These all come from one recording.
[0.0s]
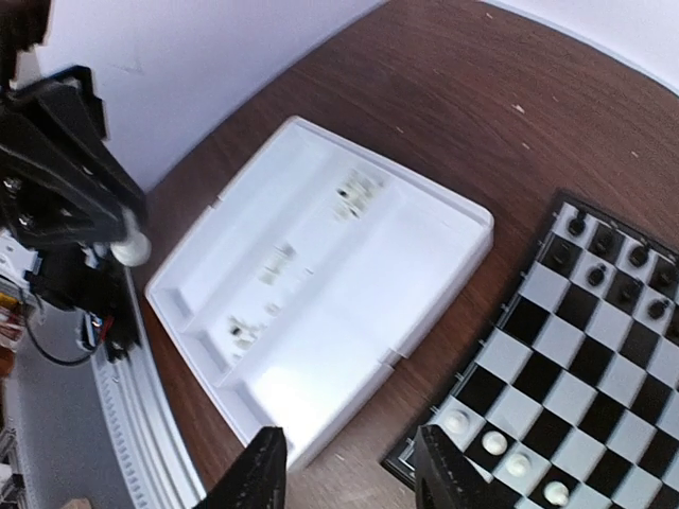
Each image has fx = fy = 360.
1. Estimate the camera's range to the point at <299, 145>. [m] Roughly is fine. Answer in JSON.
{"value_m": 0.44}
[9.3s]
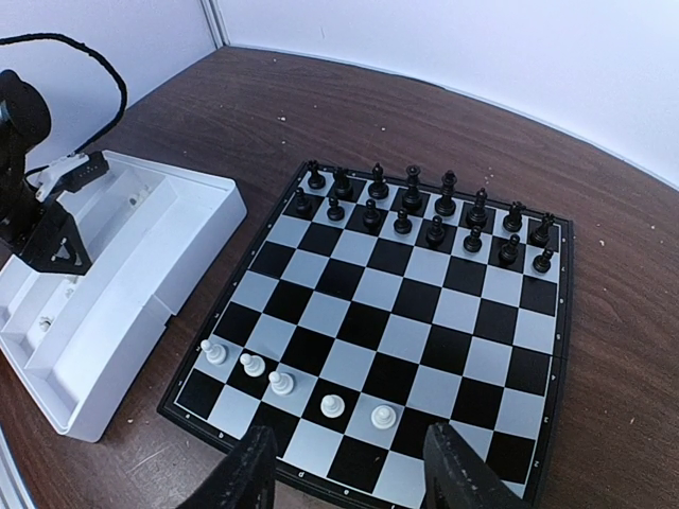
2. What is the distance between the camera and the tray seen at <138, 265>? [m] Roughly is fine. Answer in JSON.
{"value_m": 0.34}
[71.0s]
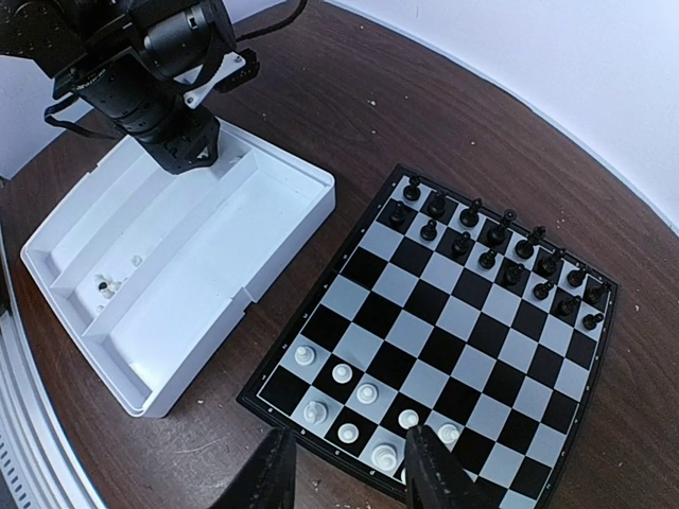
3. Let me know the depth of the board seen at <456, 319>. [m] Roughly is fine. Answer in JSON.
{"value_m": 0.30}
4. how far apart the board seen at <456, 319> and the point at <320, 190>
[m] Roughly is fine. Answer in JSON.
{"value_m": 0.17}
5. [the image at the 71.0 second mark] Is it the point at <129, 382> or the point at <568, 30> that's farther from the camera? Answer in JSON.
{"value": "point at <568, 30>"}
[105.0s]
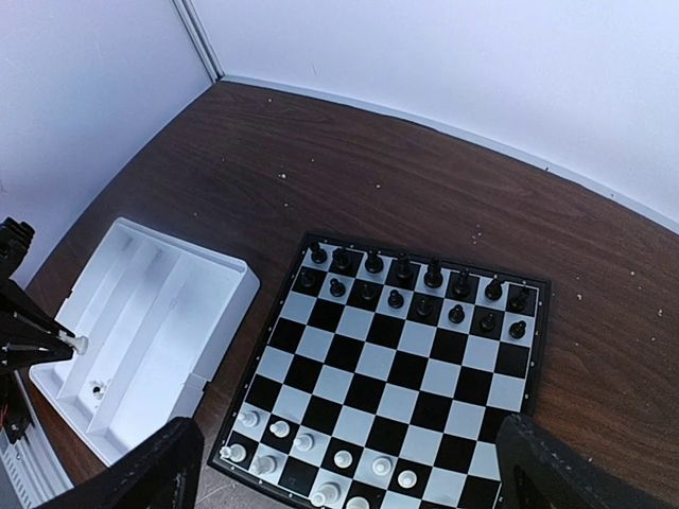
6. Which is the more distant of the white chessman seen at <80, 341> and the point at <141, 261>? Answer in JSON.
{"value": "point at <141, 261>"}
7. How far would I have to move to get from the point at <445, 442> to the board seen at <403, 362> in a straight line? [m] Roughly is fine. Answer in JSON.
{"value_m": 0.09}
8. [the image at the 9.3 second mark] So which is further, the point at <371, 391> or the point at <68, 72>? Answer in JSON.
{"value": "point at <68, 72>"}
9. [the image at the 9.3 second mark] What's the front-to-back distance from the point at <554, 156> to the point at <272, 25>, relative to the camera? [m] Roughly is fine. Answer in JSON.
{"value_m": 0.23}
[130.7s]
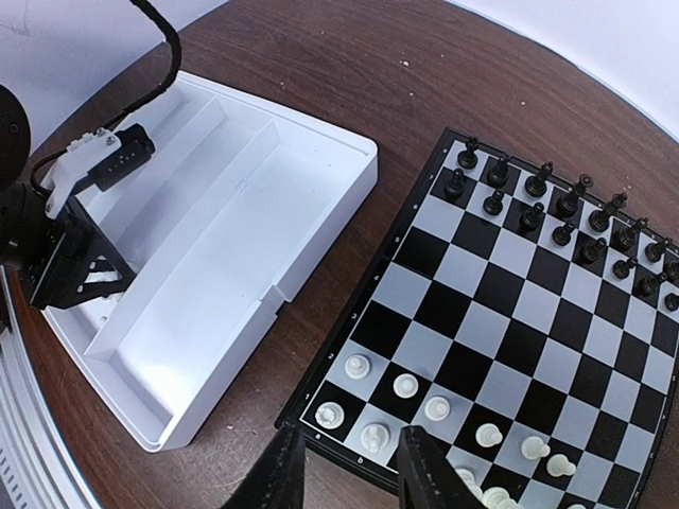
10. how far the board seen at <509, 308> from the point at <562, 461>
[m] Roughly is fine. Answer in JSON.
{"value_m": 0.12}
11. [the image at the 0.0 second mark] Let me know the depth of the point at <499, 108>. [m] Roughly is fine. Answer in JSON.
{"value_m": 0.36}
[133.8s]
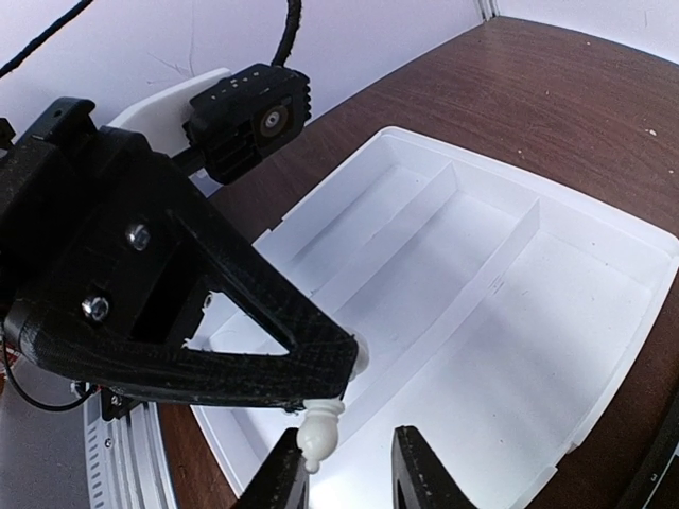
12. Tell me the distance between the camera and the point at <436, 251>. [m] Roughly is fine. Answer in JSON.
{"value_m": 0.26}
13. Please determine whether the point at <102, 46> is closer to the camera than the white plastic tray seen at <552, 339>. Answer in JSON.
{"value": false}
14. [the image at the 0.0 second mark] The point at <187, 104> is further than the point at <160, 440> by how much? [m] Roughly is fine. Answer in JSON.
{"value_m": 0.18}
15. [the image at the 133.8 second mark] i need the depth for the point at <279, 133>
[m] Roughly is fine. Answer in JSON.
{"value_m": 0.15}
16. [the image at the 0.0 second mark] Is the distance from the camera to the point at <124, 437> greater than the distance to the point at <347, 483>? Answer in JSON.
{"value": true}
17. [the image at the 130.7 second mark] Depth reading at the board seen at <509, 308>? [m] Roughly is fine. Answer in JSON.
{"value_m": 0.23}
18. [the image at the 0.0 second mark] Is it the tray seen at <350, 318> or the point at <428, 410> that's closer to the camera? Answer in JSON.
{"value": "point at <428, 410>"}
